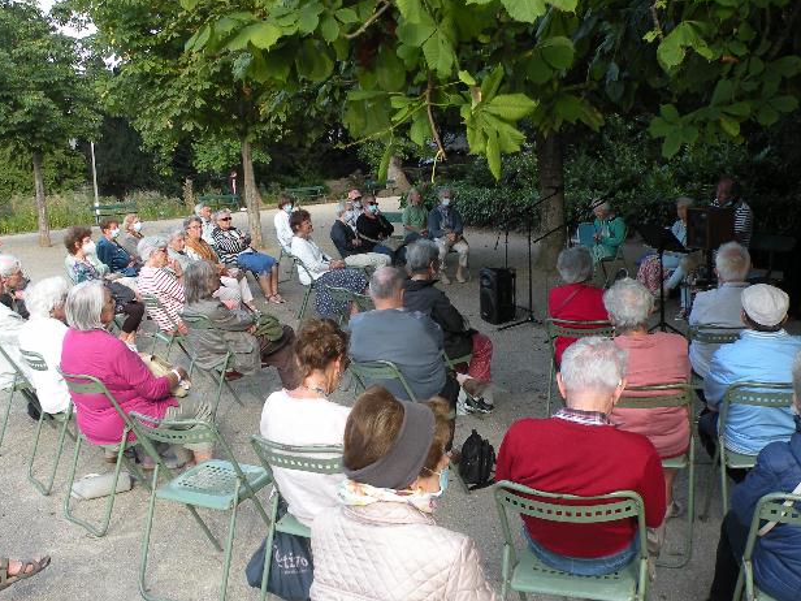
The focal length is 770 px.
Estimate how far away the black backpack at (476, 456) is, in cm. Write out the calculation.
Edge pixels: (475, 429), (475, 490)
Actual size ~ 29.3 cm
Apparent size = 490 - 429 = 61 px
Distance = focal length * actual size / apparent size = 770 * 29.3 / 61 = 369.9 cm
